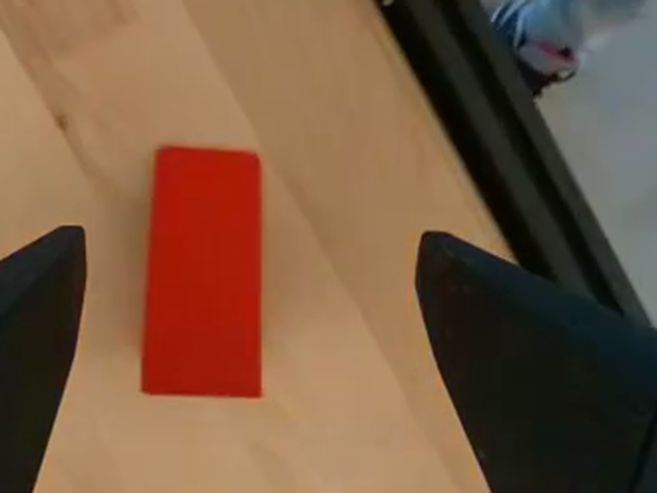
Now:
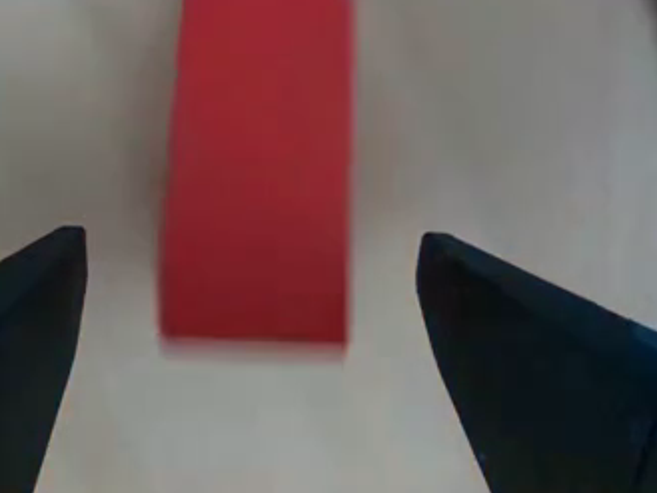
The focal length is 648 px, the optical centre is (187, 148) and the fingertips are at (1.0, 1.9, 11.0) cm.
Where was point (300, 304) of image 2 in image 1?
[234, 366]
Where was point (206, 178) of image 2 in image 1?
[166, 285]
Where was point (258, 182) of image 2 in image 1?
[198, 288]
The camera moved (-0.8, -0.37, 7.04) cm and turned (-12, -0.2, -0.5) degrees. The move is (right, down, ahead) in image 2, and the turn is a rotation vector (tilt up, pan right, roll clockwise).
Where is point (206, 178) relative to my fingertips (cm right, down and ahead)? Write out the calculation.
Match in image 1: (166, 285)
Lens distortion: small
With the camera's turn undone = (166, 285) rotated by (12, 0.2, 0.5) degrees = (168, 147)
Disparity in x = 168 - 206 = -38 px
Pixels from centre = 168 - 187 = -19 px
Depth = (focal length × move right - pixels from centre × move ahead) / disparity = (648 × (-0.8) - (-19) × 7.04) / (-38) = (-518.4 - (-133.76)) / (-38) = -384.64 / (-38) = 10.1 cm
Right of the camera = (x - centre x) × depth / focal length = (206 - 187) × 10.1 / 648 = 0.3 cm
Down from the camera = (y - centre y) × depth / focal length = (178 - 148) × 10.1 / 648 = 0.5 cm
From the fingertips = (right, down, depth) - fingertips = (0.3, 0.5, 10.1) - (1.0, 1.9, 11.0) = (-0.7, -1.4, -0.9) cm
Would the fingertips close on that exact spot? maybe
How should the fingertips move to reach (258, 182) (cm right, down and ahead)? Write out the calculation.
Match in image 1: (198, 288)
Lens distortion: small
With the camera's turn undone = (198, 288) rotated by (12, 0.2, 0.5) degrees = (199, 150)
Disparity in x = 199 - 258 = -59 px
Pixels from centre = 199 - 187 = 12 px
Depth = (focal length × move right - pixels from centre × move ahead) / disparity = (648 × (-0.8) - 12 × 7.04) / (-59) = (-518.4 - 84.48) / (-59) = -602.88 / (-59) = 10.2 cm
Right of the camera = (x - centre x) × depth / focal length = (258 - 187) × 10.2 / 648 = 1.1 cm
Down from the camera = (y - centre y) × depth / focal length = (182 - 148) × 10.2 / 648 = 0.5 cm
From the fingertips = (right, down, depth) - fingertips = (1.1, 0.5, 10.2) - (1.0, 1.9, 11.0) = (0.1, -1.4, -0.8) cm
Would the fingertips close on that exact spot? maybe
